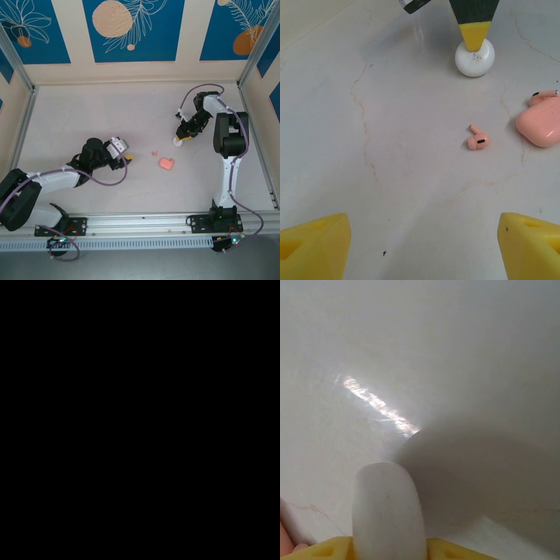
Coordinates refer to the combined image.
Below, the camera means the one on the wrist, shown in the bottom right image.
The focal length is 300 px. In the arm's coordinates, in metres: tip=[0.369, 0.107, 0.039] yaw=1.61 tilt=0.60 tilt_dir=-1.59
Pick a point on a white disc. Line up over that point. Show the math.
White disc: at (386, 512)
Spot straight below the gripper: (427, 510)
Gap right in the picture ≈ 0.003 m
Gap up in the picture ≈ 0.020 m
Picture right, in the arm's axes = (cos(yaw), sin(yaw)) = (cos(1.61), sin(1.61)) = (-0.039, 0.999)
Picture up, in the arm's axes = (-sin(yaw), cos(yaw)) = (-0.999, -0.039)
Move = gap right · picture right + gap up · picture up = 0.003 · (-0.039, 0.999) + 0.020 · (-0.999, -0.039) = (-0.020, 0.002) m
Goal = tip + move = (0.369, 0.107) + (-0.020, 0.002) = (0.349, 0.109) m
Distance to move = √((-0.020)² + 0.002²) = 0.02010 m
Lined up before moving (within 0.02 m)? 0.02010 ≥ 0.02, so no
